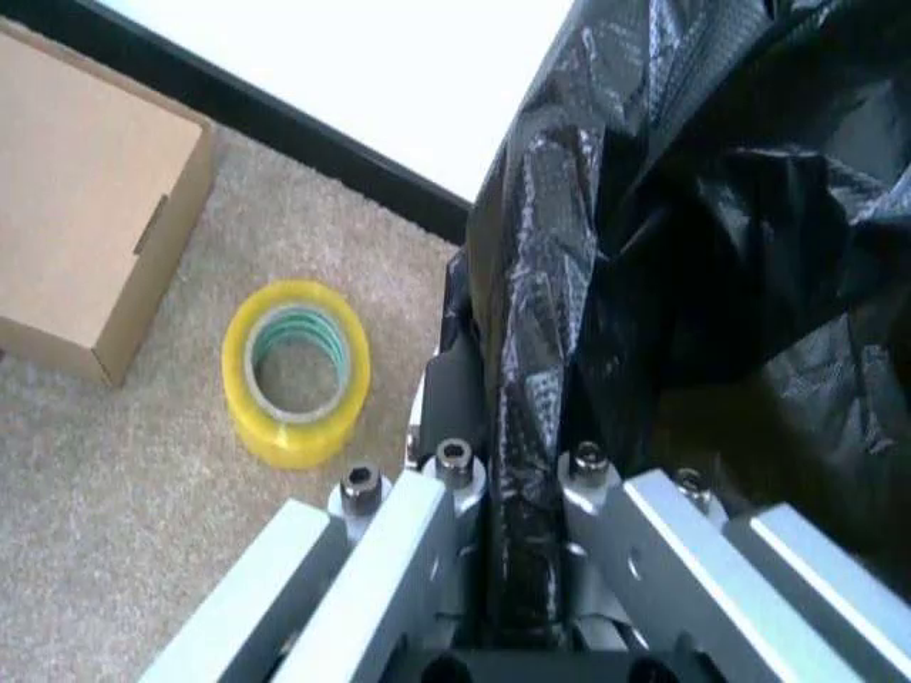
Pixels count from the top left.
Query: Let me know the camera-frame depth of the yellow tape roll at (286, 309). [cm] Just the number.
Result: 42.0
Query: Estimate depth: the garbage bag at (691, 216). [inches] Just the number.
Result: 5.8
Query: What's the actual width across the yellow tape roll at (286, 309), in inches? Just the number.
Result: 4.8
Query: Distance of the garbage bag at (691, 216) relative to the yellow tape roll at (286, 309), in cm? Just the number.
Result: 35.5
